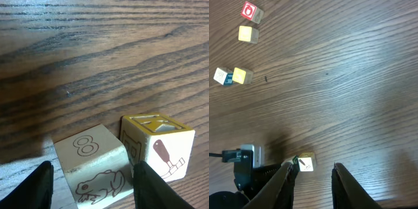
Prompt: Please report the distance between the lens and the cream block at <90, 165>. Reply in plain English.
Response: Maybe 8.6 centimetres.

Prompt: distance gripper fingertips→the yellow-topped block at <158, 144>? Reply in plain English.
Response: About 3.7 centimetres.

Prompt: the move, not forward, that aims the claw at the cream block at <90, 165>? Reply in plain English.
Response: Slide 0.1 centimetres to the right and 0.9 centimetres up.

